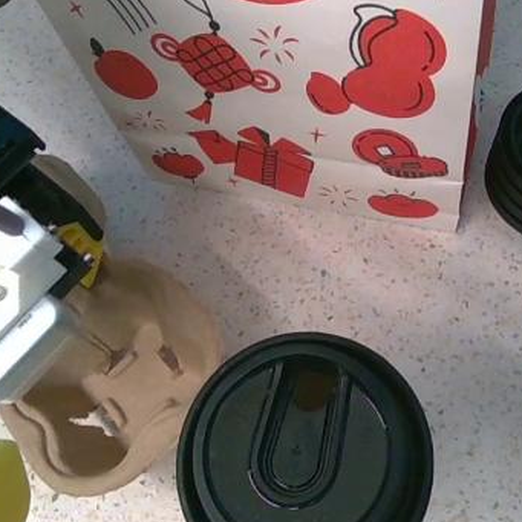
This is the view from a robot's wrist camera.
**Which way, left or right in the camera's view, would the carrier seen at (138,363) move if kicked on the side turned toward the round black lid seen at (303,461)?
(A) right
(B) left**
(B)

**Would a person facing the camera see the round black lid seen at (303,461) to the left of the carrier seen at (138,363)?
(A) yes
(B) no**
(A)

